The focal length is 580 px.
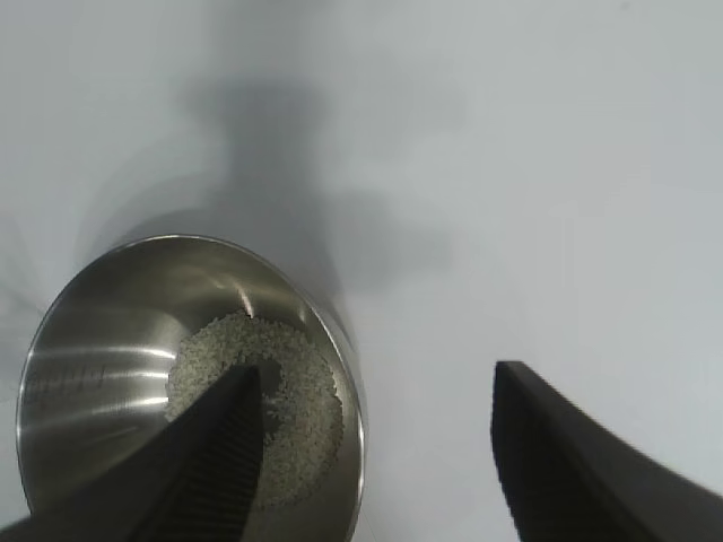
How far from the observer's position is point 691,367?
30.8 cm

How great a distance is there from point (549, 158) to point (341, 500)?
8.77 inches

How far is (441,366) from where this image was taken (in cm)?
33.9

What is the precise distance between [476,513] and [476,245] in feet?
0.496

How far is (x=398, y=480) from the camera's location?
34.0 cm

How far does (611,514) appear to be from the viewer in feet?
0.223

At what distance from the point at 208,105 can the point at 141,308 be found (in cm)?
14.4

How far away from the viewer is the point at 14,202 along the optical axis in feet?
1.388

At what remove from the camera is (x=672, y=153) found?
0.320 m

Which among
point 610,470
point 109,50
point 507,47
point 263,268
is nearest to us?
point 610,470

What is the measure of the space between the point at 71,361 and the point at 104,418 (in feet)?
0.129

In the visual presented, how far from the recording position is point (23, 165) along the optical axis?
0.424m

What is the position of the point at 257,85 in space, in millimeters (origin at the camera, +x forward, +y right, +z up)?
(385, -72, 114)

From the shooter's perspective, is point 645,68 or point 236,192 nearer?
point 645,68

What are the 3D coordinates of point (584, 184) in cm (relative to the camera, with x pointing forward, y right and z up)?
(32.9, 12.4, 4.1)

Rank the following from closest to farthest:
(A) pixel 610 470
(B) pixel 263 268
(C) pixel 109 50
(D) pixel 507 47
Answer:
1. (A) pixel 610 470
2. (B) pixel 263 268
3. (D) pixel 507 47
4. (C) pixel 109 50

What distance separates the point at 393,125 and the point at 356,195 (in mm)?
49

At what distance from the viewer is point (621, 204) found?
0.324m

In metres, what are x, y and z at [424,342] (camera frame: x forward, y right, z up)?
(0.343, 0.035, -0.051)

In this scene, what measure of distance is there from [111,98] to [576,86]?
0.310 m

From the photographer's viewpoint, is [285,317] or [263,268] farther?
[285,317]

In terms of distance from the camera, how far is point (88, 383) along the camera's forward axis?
0.324m

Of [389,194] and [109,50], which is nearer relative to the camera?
[389,194]
